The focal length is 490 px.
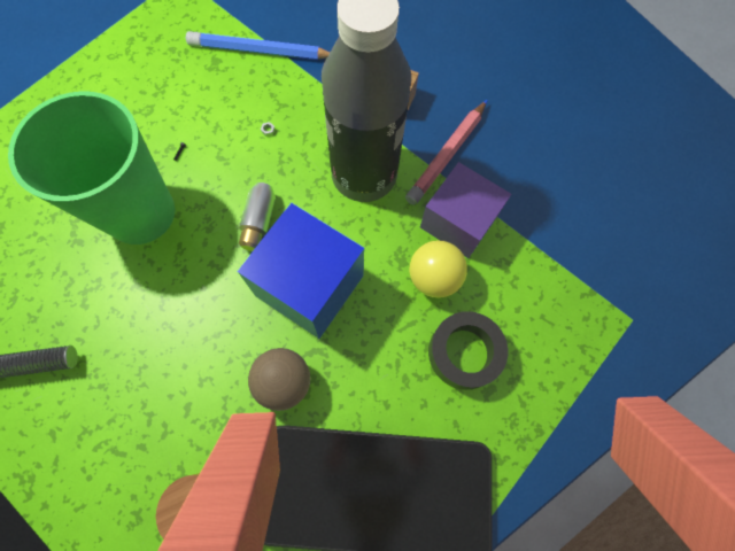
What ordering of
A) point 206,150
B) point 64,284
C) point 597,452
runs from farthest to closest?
point 206,150, point 64,284, point 597,452

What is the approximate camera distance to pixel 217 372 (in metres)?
0.340

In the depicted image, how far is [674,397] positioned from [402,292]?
992 mm

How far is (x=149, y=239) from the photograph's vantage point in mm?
365

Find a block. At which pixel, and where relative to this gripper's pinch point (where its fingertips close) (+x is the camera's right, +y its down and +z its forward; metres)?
(304, 270), offset (-0.056, -0.038, 0.198)

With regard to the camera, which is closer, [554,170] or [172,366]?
[172,366]

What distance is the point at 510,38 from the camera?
0.436 meters

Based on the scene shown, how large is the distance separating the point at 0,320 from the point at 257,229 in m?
0.191

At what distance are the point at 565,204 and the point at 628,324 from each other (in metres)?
0.101

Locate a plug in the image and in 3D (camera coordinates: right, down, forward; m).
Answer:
[256,215], at (-0.080, -0.043, 0.356)

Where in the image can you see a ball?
(279,379)

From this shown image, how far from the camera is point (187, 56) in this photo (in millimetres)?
423

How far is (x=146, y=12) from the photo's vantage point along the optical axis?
1.433 ft

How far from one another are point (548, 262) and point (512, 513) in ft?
0.578

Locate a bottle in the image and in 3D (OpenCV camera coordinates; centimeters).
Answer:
[365, 99], at (-0.1, -9.7, 27.2)

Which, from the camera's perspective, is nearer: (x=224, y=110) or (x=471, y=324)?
(x=471, y=324)

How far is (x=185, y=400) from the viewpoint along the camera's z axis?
334 millimetres

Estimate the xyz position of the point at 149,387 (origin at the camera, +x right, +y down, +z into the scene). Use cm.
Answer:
(-14.8, 7.6, 33.6)

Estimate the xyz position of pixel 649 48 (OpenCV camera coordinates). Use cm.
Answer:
(24.8, -20.0, 43.5)

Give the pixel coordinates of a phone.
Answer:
(380, 493)

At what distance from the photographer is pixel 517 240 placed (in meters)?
0.375

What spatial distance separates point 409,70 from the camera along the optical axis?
283 millimetres
